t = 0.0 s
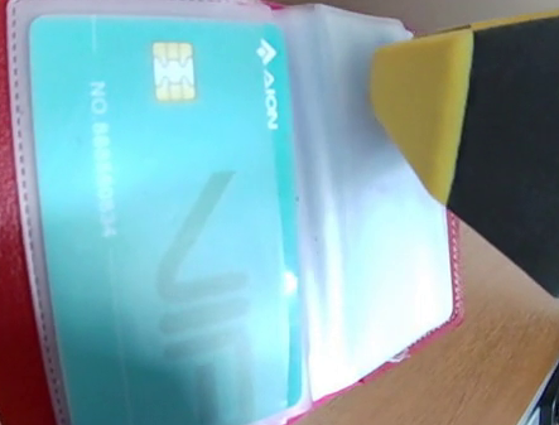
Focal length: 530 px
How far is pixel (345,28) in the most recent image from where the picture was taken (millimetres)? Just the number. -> 132
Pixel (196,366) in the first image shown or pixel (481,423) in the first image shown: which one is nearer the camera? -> pixel (196,366) in the first image shown
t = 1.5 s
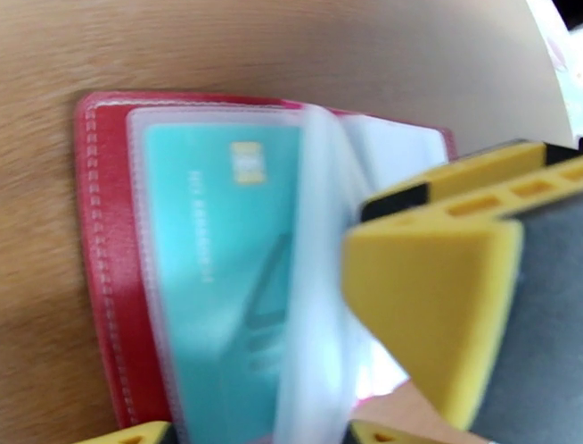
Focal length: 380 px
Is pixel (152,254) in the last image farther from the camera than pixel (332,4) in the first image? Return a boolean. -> False
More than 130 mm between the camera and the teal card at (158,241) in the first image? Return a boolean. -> False
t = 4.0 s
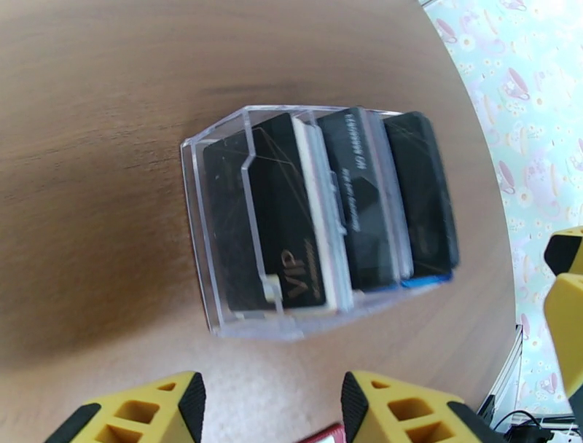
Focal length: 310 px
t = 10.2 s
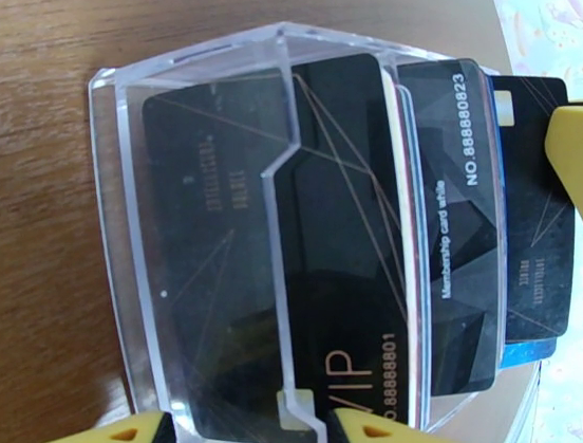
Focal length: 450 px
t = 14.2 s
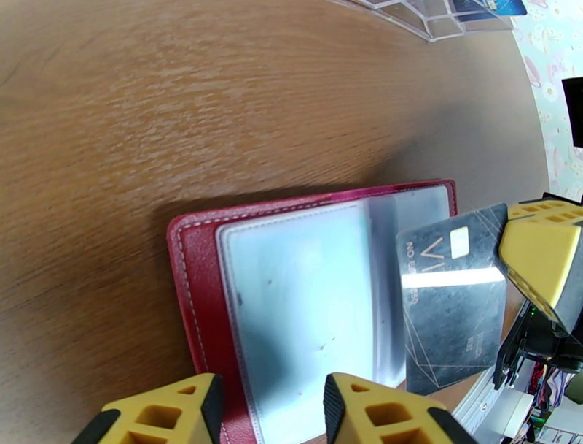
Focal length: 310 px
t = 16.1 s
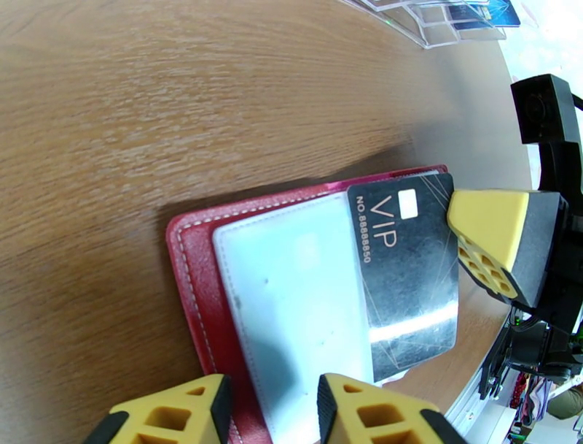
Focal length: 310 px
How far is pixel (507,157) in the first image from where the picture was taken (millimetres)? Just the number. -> 97
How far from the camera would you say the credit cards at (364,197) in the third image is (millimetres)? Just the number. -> 134
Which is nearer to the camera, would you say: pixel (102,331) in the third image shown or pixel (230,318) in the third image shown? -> pixel (102,331) in the third image shown
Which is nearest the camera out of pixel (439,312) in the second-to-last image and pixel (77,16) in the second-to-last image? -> pixel (77,16) in the second-to-last image
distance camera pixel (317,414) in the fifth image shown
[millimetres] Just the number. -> 110
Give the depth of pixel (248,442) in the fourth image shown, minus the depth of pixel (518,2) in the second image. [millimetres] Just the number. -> -239
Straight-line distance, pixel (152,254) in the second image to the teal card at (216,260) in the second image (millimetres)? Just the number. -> 17
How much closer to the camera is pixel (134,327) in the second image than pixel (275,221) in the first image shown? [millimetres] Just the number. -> 35
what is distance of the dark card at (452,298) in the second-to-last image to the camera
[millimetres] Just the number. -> 107
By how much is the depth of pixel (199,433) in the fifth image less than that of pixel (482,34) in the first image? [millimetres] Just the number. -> 32
